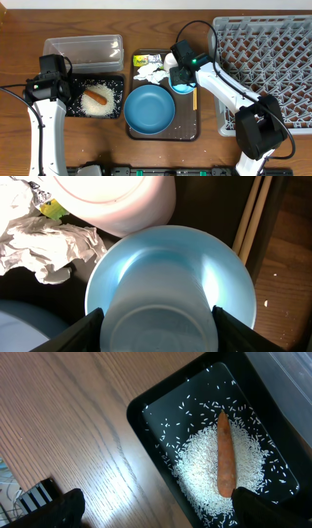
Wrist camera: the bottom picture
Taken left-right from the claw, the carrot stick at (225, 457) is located 10.2 centimeters to the right.
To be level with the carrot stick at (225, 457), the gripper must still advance 12.9 centimeters.
